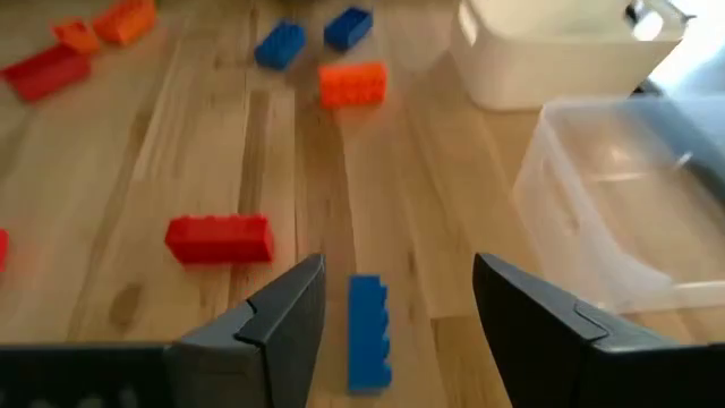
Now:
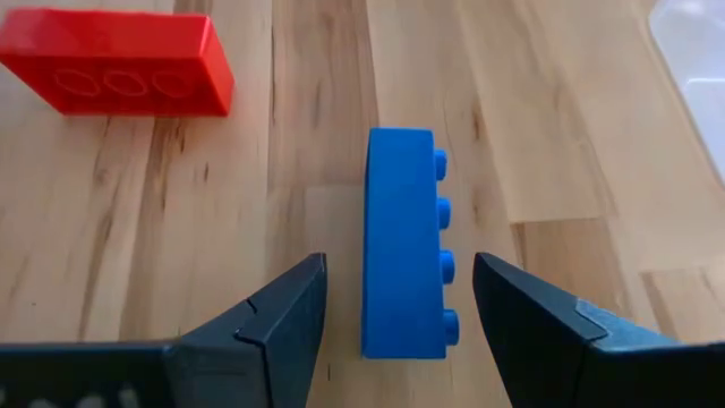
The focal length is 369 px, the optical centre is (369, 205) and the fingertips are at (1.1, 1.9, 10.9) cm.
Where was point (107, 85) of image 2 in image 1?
[211, 253]
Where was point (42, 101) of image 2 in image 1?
[175, 260]
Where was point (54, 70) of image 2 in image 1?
[188, 248]
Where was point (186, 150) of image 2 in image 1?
[249, 283]
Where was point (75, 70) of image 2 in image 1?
[198, 248]
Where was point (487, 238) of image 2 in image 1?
[416, 328]
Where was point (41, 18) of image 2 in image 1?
[184, 223]
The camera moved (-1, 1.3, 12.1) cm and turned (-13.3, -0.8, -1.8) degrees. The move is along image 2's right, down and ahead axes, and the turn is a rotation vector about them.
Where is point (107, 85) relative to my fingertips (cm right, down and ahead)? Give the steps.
Same point in image 1: (211, 253)
Lens distortion: small
With the camera's turn undone = (211, 253) rotated by (13.3, 0.8, 1.8) degrees = (217, 162)
Shift in x = 217 − 107 = 110 px
Pixels from centre = 217 − 369 = -152 px
Depth = (focal length × move right − pixels from centre × move ahead) / shift = (369 × (-1) − (-152) × 12.1) / 110 = (-369 − (-1839.2)) / 110 = 1470.2 / 110 = 13.4 cm
Right of the camera ≈ -9.7 cm
Down from the camera ≈ -4.4 cm
From the fingertips = (right, down, depth) − fingertips = (-9.7, -4.4, 13.4) − (1.1, 1.9, 10.9) = (-10.8, -6.3, 2.5) cm
Would closing now pinch that exact spot? no
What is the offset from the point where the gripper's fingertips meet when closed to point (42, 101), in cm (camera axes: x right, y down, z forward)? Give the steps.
Same point in image 1: (175, 260)
Lens distortion: small
With the camera's turn undone = (175, 260) rotated by (13.3, 0.8, 1.8) degrees = (182, 168)
Shift in x = 182 − 42 = 140 px
Pixels from centre = 182 − 369 = -187 px
Depth = (focal length × move right − pixels from centre × move ahead) / shift = (369 × (-1) − (-187) × 12.1) / 140 = (-369 − (-2262.7)) / 140 = 1893.7 / 140 = 13.5 cm
Right of the camera ≈ -12.2 cm
Down from the camera ≈ -3.9 cm
From the fingertips = (right, down, depth) − fingertips = (-12.2, -3.9, 13.5) − (1.1, 1.9, 10.9) = (-13.3, -5.8, 2.6) cm
Would closing now pinch that exact spot? no
